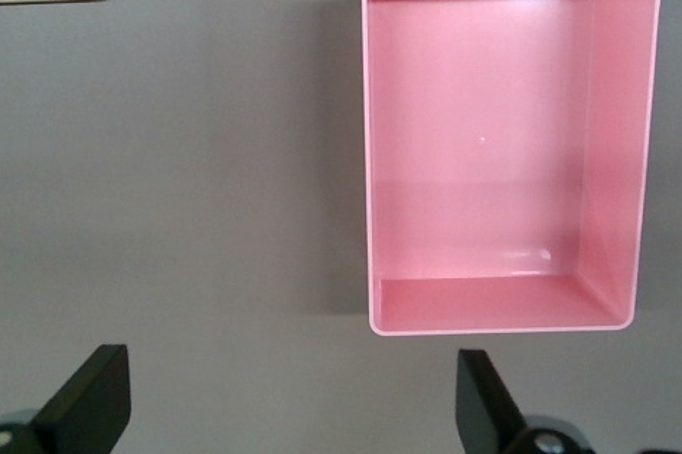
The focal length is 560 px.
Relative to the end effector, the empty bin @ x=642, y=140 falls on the right.
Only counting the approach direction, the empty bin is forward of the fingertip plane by 31.2 centimetres.
